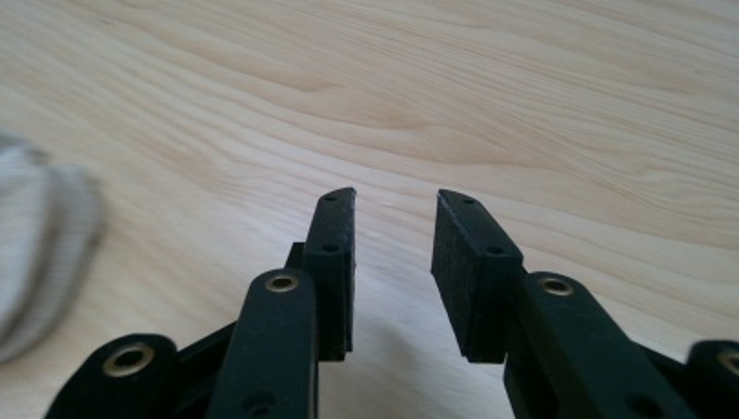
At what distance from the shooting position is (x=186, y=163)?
0.534ft

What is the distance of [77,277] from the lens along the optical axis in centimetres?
13.1

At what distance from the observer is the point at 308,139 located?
17.5cm

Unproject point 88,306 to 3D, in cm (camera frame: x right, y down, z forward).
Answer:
(-9.2, 3.2, 12.6)

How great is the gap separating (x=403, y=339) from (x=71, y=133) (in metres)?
0.164

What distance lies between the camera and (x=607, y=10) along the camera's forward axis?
262 mm

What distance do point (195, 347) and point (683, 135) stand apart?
0.231 m

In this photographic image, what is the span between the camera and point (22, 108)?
0.175 metres

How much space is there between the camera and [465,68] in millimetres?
212

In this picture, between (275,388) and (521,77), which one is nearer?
(275,388)

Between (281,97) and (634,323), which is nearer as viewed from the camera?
(634,323)

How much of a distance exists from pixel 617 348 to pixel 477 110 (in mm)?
156

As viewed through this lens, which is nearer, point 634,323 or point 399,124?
point 634,323

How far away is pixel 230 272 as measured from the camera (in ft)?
0.447

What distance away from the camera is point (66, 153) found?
0.162 metres

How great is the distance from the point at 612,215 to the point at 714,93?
0.122 meters

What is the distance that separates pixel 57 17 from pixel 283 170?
174mm

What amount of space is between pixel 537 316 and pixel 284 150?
0.433 ft

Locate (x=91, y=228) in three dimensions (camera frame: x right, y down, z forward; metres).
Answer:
(-0.098, 0.007, 0.136)

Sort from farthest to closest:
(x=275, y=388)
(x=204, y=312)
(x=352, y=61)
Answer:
(x=352, y=61), (x=204, y=312), (x=275, y=388)

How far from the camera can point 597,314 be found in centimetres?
6.1

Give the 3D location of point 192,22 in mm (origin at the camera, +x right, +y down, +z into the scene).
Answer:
(-101, -106, 221)

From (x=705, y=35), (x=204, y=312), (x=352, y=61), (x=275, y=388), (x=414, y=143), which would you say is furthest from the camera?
(x=705, y=35)
